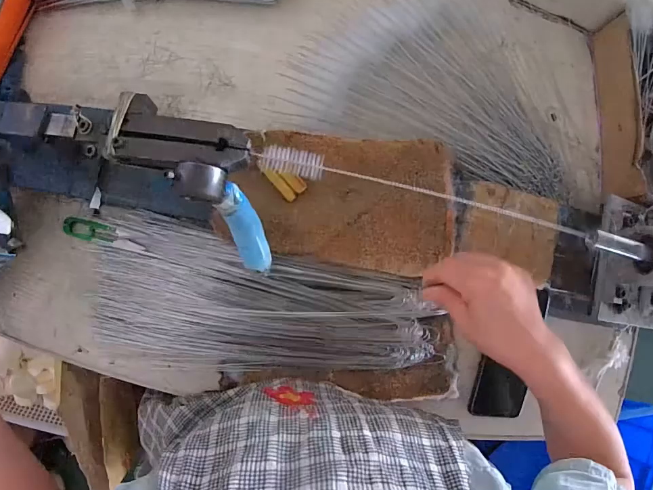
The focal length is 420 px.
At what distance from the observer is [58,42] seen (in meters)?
0.421

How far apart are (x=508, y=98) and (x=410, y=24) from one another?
0.517 feet

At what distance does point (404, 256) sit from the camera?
0.401 metres

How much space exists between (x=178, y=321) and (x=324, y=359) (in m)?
0.160

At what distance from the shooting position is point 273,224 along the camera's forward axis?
1.301 feet

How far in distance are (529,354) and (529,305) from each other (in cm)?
4.0

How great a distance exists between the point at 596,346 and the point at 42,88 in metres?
0.830

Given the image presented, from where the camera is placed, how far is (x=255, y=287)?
0.411 metres

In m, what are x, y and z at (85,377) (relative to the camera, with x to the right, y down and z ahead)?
(-0.368, 0.206, 0.537)

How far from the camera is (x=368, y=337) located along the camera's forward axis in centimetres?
41.7

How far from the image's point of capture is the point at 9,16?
0.355 meters

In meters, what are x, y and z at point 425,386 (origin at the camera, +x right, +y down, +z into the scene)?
(0.113, 0.159, 0.439)

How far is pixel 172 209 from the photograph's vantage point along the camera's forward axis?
0.411 m

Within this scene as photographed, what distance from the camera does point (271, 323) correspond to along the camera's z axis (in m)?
0.417

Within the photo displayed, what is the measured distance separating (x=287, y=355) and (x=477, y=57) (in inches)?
16.86

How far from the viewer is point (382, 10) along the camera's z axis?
42.5 centimetres

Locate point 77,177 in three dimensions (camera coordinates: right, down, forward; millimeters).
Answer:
(-264, -72, 379)
